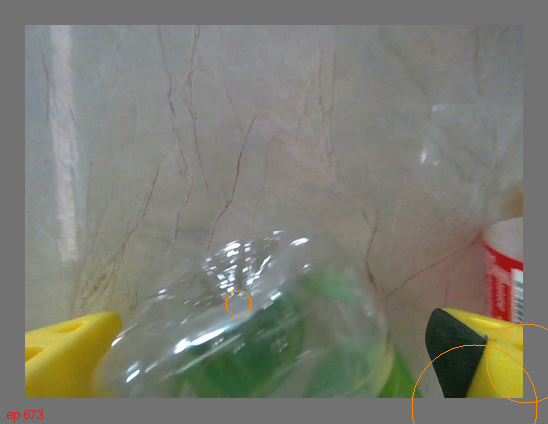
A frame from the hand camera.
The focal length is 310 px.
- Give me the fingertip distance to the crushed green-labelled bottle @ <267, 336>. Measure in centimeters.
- 1.1 centimetres
